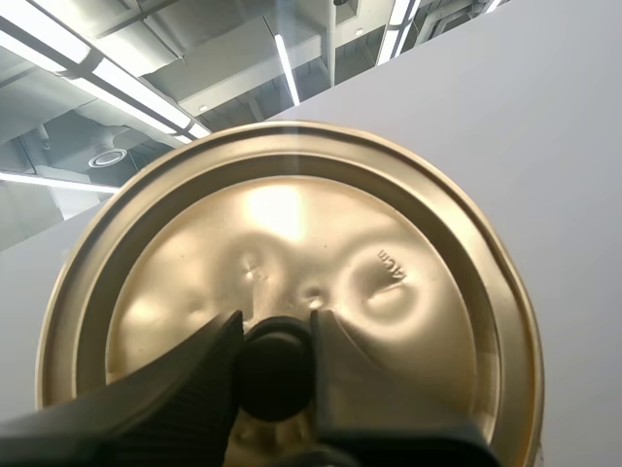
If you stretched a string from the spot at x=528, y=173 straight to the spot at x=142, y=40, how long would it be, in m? 0.526 meters.
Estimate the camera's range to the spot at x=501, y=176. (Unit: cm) 21.1 centimeters.
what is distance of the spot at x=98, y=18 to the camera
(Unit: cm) 47.8 centimeters.
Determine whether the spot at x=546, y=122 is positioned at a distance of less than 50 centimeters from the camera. Yes.
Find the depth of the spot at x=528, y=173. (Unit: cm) 20.9 centimeters.
